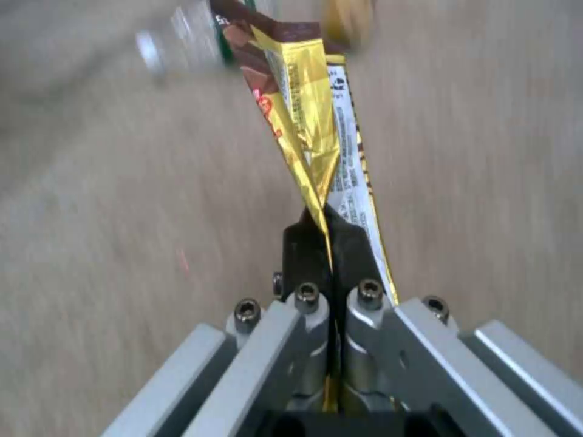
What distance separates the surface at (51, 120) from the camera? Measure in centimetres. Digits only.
35.4
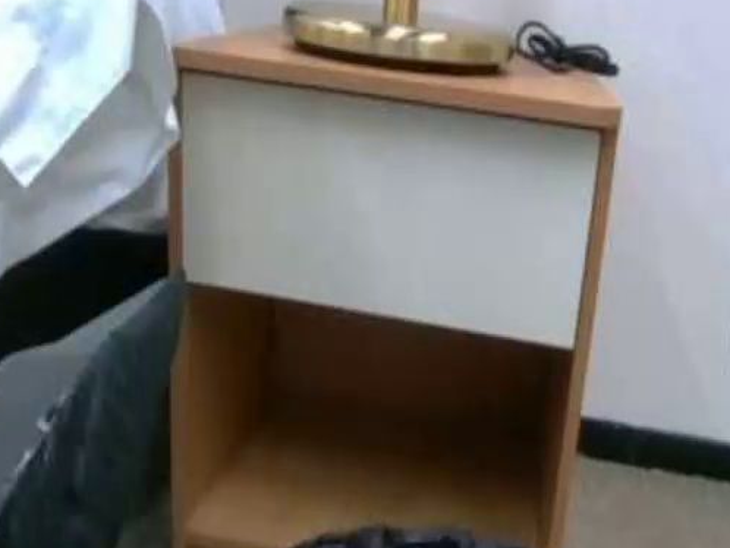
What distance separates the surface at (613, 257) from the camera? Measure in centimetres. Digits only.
98.7
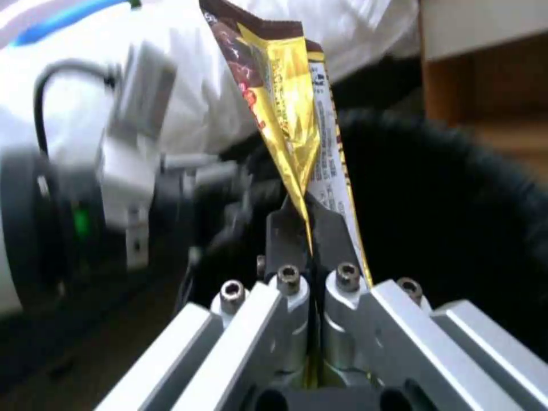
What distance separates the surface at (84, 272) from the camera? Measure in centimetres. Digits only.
15.4
